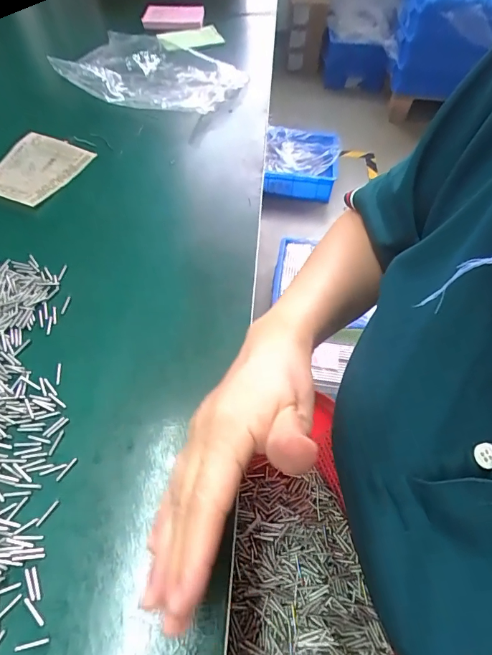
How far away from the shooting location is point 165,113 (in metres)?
0.52

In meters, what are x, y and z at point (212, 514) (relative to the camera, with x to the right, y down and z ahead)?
(-0.015, 0.083, 0.180)

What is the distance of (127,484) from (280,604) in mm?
159

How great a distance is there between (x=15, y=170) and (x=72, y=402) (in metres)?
0.30

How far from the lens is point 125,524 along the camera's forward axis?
25.3 centimetres

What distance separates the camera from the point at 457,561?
185mm

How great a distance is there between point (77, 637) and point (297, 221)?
4.700 ft

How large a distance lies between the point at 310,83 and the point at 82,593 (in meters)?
2.89

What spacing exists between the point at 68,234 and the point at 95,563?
37.0 centimetres

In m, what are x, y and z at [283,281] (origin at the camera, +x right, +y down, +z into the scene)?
(0.109, -0.132, 1.184)

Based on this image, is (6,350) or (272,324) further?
(6,350)

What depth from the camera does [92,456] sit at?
0.908ft

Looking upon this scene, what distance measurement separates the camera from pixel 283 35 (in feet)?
6.40

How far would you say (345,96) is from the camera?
2121 millimetres

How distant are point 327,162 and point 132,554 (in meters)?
1.60

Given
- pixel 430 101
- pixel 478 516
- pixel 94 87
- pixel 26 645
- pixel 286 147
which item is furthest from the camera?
pixel 430 101

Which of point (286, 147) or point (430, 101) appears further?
point (430, 101)

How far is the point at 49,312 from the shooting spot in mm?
344

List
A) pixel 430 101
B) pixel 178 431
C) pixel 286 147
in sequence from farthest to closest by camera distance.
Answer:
pixel 430 101
pixel 286 147
pixel 178 431

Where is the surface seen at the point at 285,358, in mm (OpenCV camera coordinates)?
(23, 18, 242)

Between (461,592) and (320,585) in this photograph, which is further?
(320,585)

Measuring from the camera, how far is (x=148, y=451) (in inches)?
11.05

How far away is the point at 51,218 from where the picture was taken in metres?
0.46
